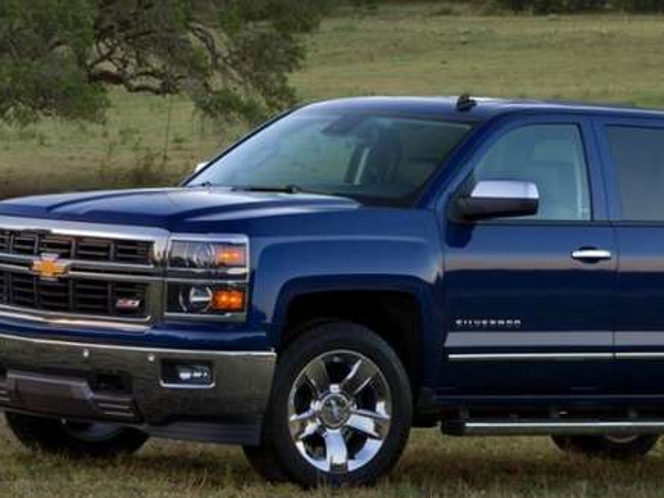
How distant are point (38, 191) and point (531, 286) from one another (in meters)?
31.4

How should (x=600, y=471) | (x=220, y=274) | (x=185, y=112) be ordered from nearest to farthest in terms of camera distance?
(x=220, y=274), (x=600, y=471), (x=185, y=112)

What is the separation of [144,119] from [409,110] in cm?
4829

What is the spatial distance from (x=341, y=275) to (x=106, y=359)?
1076 mm

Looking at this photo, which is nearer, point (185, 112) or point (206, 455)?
point (206, 455)

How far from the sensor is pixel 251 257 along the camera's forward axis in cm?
1044

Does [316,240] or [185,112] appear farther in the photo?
[185,112]

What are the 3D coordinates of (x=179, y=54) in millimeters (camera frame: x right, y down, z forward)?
(-2538, -3238, 40856)

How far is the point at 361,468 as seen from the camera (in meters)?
10.8

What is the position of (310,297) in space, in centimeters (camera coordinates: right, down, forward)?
(-9, 21, 1082)

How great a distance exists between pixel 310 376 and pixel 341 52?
69354 millimetres

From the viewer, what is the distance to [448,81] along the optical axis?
68.0 m

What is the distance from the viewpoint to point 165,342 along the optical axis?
34.1 ft

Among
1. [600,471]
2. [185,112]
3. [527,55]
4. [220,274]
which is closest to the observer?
[220,274]

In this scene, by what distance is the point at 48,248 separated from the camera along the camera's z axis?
10.8 m

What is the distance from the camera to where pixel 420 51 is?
259ft

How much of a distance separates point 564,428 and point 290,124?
81.4 inches

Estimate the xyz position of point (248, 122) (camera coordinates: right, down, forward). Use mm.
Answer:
(-1463, -2196, 42807)

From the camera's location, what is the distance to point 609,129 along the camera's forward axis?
11812mm

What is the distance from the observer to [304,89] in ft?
220

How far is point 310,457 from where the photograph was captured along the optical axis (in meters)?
10.7

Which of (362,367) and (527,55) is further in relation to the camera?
(527,55)

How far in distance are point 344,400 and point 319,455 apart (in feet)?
0.86
